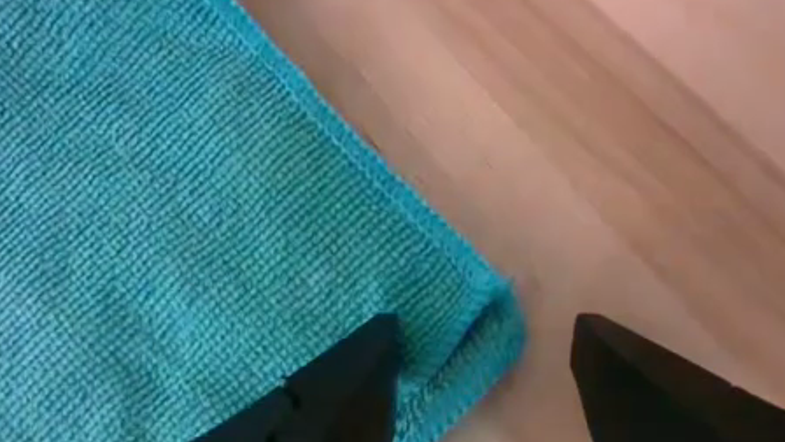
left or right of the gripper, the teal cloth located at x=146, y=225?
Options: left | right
left
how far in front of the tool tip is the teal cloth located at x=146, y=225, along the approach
0.9 centimetres.
